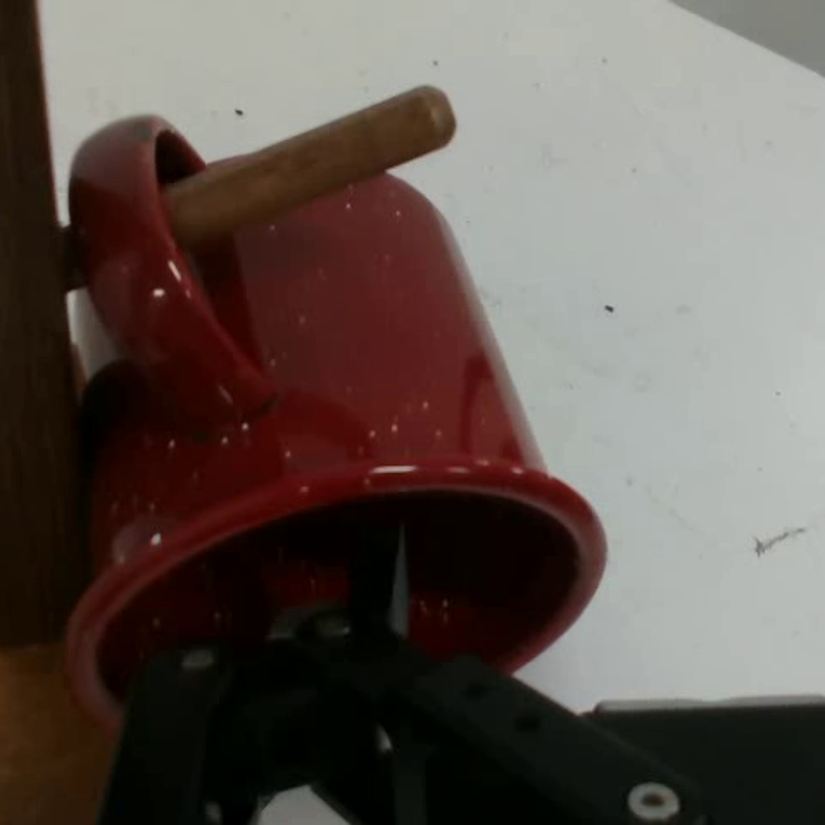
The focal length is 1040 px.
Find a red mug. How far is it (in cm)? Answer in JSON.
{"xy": [309, 392], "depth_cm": 16.6}
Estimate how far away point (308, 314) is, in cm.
17.7
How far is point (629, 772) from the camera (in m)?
0.10
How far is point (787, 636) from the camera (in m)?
0.32
